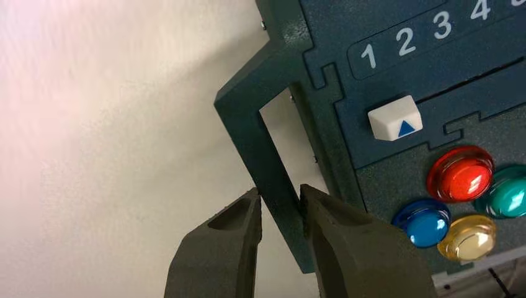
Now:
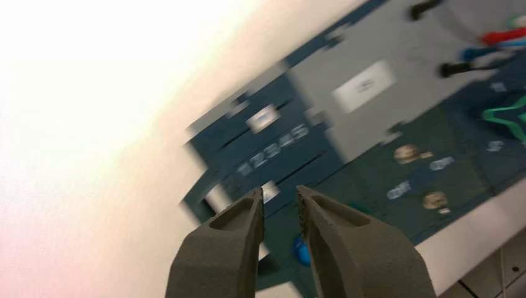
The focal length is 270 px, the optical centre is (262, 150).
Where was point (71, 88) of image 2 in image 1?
out of view
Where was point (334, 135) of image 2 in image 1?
out of view
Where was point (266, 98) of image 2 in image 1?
out of view
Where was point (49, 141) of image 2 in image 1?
out of view
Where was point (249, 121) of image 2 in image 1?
out of view
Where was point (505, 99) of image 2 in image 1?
out of view
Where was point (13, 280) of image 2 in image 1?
out of view
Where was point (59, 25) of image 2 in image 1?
out of view
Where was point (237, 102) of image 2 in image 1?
out of view
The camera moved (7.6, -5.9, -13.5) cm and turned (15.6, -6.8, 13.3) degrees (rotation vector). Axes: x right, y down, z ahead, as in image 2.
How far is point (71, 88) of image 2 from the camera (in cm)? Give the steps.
Match in image 1: out of view, so can't triangulate
Depth by eye: about 31.2 cm
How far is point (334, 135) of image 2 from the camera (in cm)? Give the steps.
Match in image 1: out of view, so can't triangulate
Depth by eye: about 24.2 cm
